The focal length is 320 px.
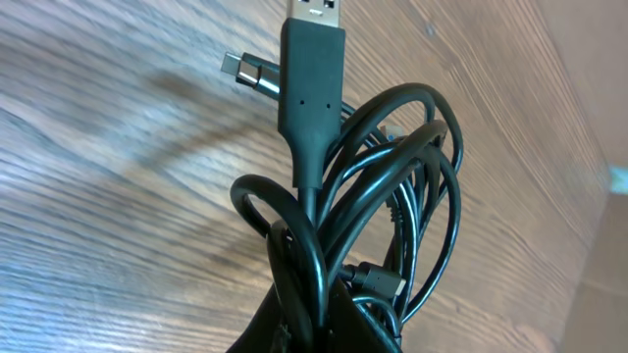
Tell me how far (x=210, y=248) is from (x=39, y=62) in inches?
5.19

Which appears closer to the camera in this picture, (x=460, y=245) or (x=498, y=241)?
(x=460, y=245)

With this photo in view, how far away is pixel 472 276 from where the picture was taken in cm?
41.0

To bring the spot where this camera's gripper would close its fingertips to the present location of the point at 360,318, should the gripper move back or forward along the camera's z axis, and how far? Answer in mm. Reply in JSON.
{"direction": "back", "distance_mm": 27}

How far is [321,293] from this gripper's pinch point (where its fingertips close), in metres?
0.02

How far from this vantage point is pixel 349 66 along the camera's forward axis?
250 mm

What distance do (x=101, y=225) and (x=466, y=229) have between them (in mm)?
369

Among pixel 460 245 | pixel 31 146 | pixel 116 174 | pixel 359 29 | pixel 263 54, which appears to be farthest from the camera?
pixel 460 245

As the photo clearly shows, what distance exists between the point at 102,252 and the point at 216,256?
6.5 centimetres

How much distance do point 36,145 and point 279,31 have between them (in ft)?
0.49

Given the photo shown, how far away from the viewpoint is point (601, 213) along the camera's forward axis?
0.69 metres

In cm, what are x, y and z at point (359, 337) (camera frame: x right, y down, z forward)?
(0.9, 3.1, 6.1)

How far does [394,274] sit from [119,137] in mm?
158

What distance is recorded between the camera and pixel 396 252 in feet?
0.51

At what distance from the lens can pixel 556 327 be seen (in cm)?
63.7

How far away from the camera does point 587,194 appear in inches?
24.44

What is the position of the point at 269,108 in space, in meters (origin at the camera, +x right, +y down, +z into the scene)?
(-0.031, -0.047, 0.217)

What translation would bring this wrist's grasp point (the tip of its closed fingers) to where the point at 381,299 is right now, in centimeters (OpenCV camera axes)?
(2.9, 1.9, 4.1)

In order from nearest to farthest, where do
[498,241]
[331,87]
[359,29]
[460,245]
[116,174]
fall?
1. [331,87]
2. [116,174]
3. [359,29]
4. [460,245]
5. [498,241]

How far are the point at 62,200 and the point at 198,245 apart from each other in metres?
0.08

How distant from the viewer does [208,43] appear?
0.620 feet

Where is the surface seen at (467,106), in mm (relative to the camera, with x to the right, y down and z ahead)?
(167, -77, 348)

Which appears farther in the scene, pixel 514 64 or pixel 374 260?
pixel 514 64

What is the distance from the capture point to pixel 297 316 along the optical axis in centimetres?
7.4

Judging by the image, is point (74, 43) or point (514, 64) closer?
point (74, 43)

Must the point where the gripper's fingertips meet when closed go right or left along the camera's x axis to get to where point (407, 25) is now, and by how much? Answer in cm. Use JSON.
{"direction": "right", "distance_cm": 8.2}

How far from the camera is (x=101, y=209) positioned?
170 mm
